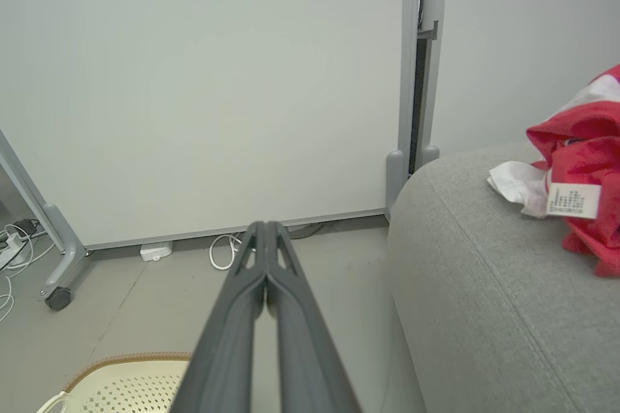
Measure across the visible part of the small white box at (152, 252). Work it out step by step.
Physical span ≈ 9.5 cm
Opposite edges: (140, 254), (171, 250)
Span in pixels = √((171 - 140)² + (254 - 250)²) = 31 px
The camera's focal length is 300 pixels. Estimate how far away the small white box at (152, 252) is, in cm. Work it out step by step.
Distance from the camera = focal length · physical span / span in pixels = 300 · 9.5 / 31 = 91.9 cm
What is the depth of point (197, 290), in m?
0.780
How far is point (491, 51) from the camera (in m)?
0.559
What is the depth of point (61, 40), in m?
0.597
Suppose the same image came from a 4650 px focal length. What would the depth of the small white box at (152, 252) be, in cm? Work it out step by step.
Distance from the camera = focal length · physical span / span in pixels = 4650 · 9.5 / 31 = 1425.0 cm
